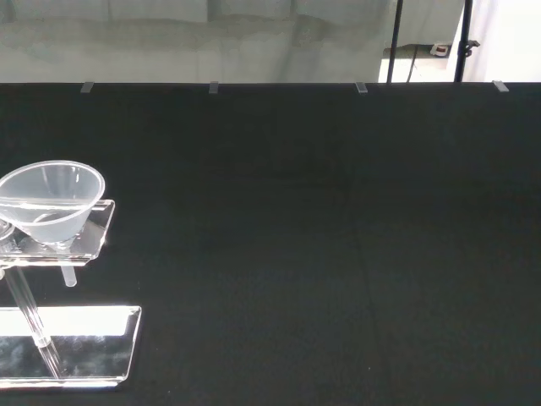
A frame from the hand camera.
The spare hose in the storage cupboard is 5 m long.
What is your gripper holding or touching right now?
Nothing that can be seen.
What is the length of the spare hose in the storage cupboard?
5 m
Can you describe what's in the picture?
A clear plastic funnel sits in a transparent stand at the left of a mostly empty black surface, with a pale grey backdrop and dark poles behind it.
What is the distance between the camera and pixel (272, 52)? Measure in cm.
Around 120 centimeters.
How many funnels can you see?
There is one funnel.
